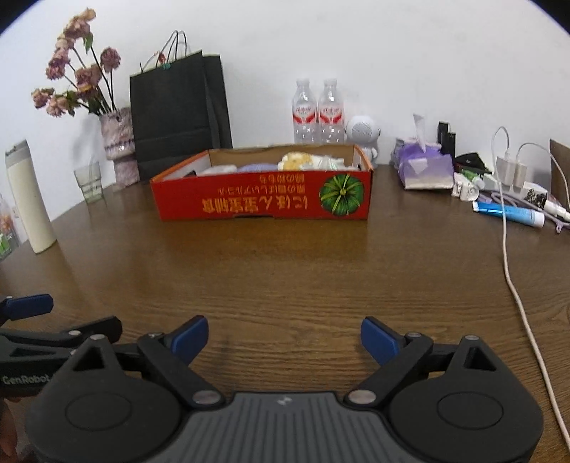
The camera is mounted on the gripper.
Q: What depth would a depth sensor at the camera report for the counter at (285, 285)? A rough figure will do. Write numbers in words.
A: Twenty-five centimetres.
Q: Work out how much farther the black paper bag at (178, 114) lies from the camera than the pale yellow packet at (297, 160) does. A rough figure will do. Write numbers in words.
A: Ten centimetres.
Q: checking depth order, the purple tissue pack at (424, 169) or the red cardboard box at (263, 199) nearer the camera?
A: The red cardboard box.
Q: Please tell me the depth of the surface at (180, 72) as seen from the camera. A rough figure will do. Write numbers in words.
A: Forty-nine centimetres.
